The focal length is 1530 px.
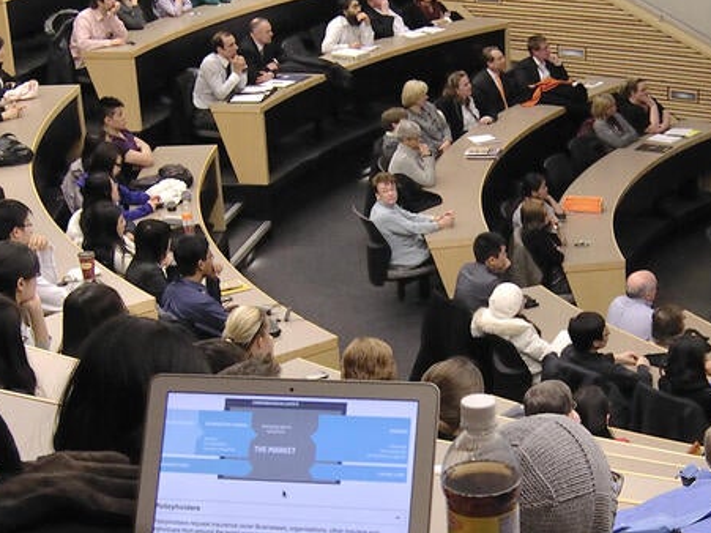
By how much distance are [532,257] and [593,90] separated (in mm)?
3709

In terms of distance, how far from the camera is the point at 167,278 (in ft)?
24.6

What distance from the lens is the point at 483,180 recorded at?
9.95 meters

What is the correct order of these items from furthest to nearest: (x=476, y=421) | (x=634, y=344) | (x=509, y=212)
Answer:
(x=509, y=212) → (x=634, y=344) → (x=476, y=421)

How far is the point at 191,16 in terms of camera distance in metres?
11.5

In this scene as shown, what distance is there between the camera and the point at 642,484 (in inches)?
128

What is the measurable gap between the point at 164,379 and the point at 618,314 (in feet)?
20.8

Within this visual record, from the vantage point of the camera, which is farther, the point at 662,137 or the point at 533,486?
the point at 662,137

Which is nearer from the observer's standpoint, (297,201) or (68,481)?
(68,481)

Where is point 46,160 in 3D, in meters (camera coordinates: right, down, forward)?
(-1.90, -0.65, 9.67)

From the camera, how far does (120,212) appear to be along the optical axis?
807 cm

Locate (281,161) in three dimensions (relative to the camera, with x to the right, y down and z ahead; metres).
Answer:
(-0.52, -0.74, 11.07)

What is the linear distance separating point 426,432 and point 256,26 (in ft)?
31.3

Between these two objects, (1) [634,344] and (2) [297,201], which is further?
(2) [297,201]

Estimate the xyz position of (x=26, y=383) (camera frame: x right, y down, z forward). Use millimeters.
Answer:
(-889, 320, 4209)

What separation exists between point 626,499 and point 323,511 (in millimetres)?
1260

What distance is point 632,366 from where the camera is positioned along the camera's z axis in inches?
277

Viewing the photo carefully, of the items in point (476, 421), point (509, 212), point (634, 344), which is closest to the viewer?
point (476, 421)

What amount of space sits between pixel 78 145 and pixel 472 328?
3.74 metres

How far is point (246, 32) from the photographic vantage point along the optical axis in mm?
11771

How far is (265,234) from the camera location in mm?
10518

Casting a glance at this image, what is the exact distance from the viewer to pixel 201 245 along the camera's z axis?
7156 mm

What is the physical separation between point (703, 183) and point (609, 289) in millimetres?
3377
